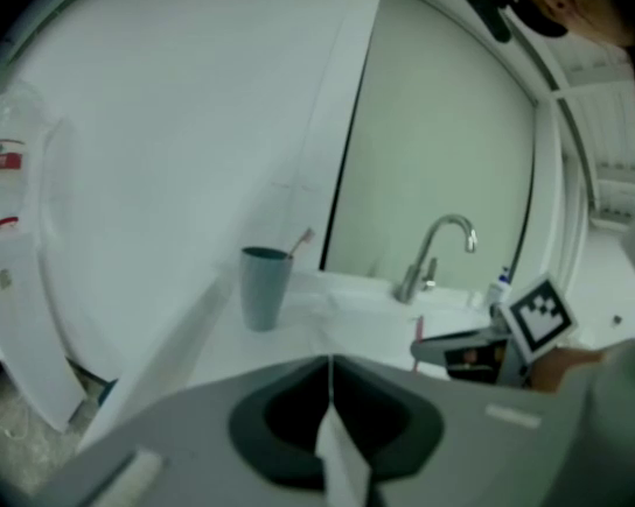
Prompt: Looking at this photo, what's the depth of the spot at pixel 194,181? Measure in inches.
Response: roughly 14.1in

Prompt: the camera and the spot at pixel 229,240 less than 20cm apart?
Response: no

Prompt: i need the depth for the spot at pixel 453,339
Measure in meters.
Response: roughly 0.171m

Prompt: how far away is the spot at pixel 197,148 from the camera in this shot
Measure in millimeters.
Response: roughly 345mm

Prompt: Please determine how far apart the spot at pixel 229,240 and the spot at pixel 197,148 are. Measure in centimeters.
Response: roughly 23.6cm

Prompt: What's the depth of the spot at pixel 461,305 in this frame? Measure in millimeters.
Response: roughly 533mm

